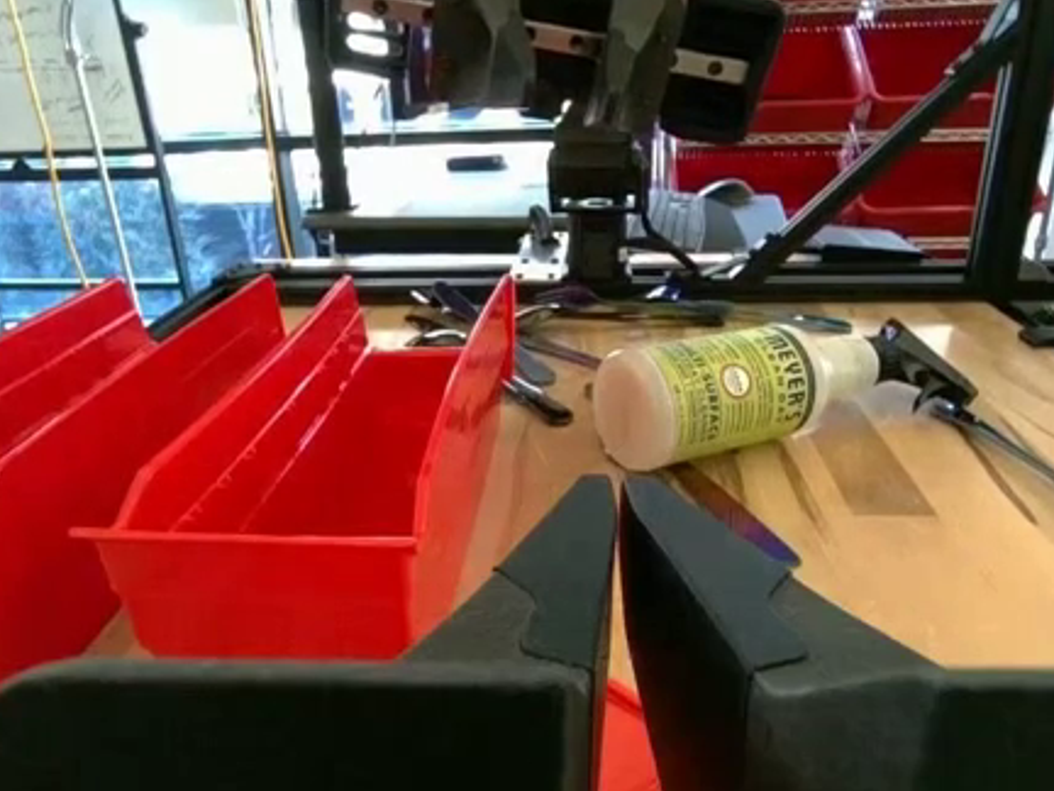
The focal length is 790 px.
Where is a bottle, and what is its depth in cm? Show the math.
Pixel: (706, 396)
Edge pixels: (767, 324), (790, 432)
Span in the image = √((790 − 767)² + (432 − 324)²) = 110 px
Real span ≈ 6.6 cm
Depth = focal length × real span ÷ span in the image = 790 × 6.6 ÷ 110 = 47.4 cm
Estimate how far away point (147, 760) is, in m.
0.035
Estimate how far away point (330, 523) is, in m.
0.424
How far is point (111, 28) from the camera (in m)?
3.097
